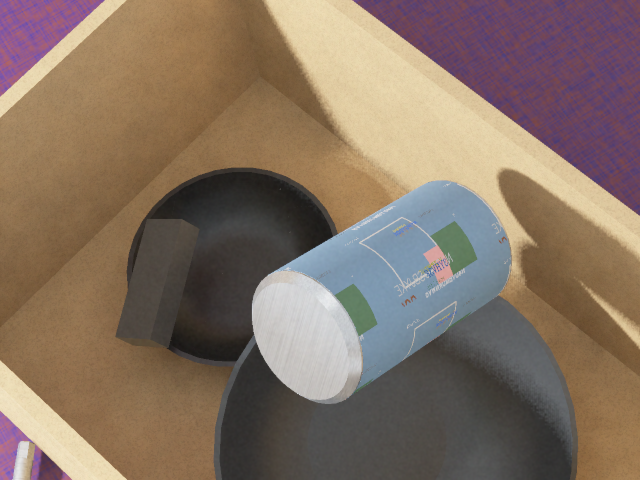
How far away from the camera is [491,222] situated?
84.7cm

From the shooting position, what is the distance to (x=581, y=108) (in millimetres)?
1049

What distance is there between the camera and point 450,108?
882 millimetres

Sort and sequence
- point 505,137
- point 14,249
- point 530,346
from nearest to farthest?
point 505,137 → point 530,346 → point 14,249

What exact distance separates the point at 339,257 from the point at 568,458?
0.647 ft

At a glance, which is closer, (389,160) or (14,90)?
(14,90)

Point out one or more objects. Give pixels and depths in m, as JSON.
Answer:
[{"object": "block", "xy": [157, 283], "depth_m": 0.970}]

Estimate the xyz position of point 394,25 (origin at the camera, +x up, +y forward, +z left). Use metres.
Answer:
(0.131, 1.086, -0.046)

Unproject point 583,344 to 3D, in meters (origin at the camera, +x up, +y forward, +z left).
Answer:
(-0.058, 0.984, -0.146)

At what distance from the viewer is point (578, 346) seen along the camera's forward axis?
98.4 cm

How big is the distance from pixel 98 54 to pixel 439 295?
23.5cm

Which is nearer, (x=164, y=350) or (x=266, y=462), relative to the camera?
(x=266, y=462)

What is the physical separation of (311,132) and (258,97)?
4.1cm

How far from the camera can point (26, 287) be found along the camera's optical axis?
1.02 meters

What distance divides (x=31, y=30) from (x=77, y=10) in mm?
31

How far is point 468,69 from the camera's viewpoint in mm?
1068

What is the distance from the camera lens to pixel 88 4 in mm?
1117

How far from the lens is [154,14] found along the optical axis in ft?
3.09
